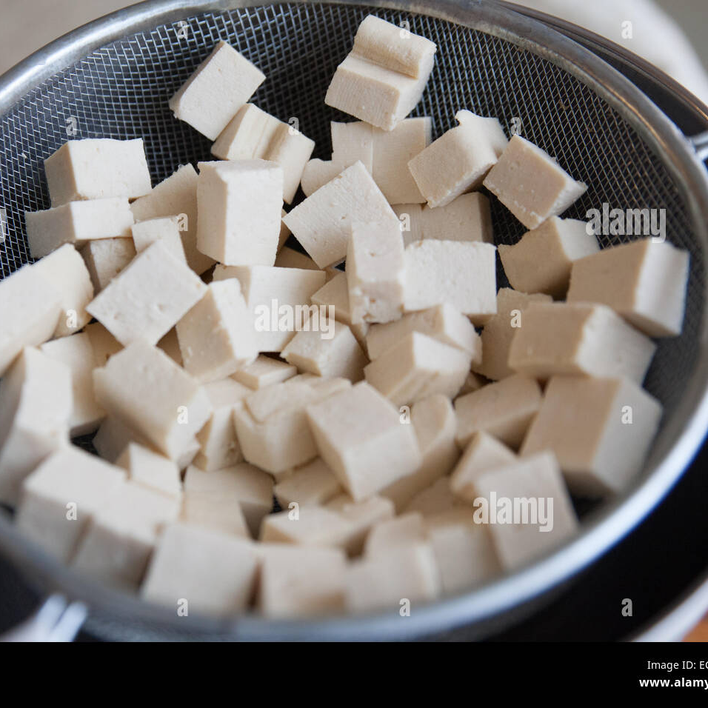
Distance of the tofu cube located at (578,343) from the lens? Give it in cm.
Maybe 22.5cm.
Check the length of the tofu cube located at (578,343). Give it in cm.
About 2.9cm.
How far does the camera sit from the white tofu block located at (26,422)? Give it in cm.
Depth: 21.9cm.
